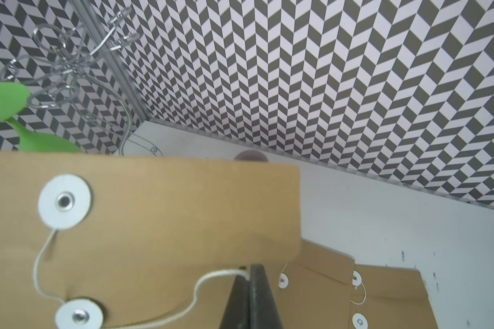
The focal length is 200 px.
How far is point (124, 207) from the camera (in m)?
0.09
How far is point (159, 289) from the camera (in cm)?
9.7
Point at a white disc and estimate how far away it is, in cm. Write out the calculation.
Location: (65, 195)
Edges: (38, 202), (90, 202)
Span in pixels = 90 - 38 = 52 px
True span ≈ 2.1 cm
Distance = focal length * true span / span in pixels = 200 * 2.1 / 52 = 8.1 cm
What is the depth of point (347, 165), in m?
0.52
